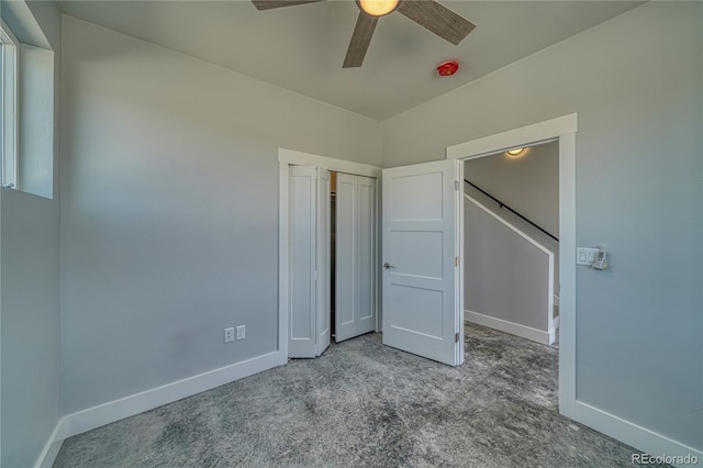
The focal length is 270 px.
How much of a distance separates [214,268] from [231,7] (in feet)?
6.05

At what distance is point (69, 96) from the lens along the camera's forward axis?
69.0 inches

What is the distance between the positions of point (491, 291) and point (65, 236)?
4.20 m

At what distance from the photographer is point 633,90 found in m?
1.66

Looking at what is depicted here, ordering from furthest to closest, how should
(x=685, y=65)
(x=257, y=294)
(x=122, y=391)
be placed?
(x=257, y=294), (x=122, y=391), (x=685, y=65)

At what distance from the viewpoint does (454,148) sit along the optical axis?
2.66 metres

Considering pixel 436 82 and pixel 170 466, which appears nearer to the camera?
pixel 170 466

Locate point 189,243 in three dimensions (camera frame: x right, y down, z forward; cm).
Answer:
(-129, 7, 217)

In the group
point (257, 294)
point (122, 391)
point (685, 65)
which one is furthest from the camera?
point (257, 294)

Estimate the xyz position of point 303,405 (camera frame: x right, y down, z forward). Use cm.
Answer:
(-35, 127, 202)

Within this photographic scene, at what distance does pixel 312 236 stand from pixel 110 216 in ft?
5.11

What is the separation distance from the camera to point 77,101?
5.82ft

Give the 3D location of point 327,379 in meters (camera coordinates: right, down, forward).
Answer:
(-0.20, 1.26, 2.37)

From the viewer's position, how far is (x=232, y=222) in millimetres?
2377

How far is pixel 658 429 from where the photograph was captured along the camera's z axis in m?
1.57

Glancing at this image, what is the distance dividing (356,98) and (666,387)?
318 cm

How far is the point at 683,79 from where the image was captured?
59.1 inches

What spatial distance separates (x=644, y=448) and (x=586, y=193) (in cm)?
155

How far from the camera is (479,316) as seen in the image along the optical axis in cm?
376

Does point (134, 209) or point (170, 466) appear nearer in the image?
point (170, 466)

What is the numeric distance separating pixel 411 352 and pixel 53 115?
3.32m

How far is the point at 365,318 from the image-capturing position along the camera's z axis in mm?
3406
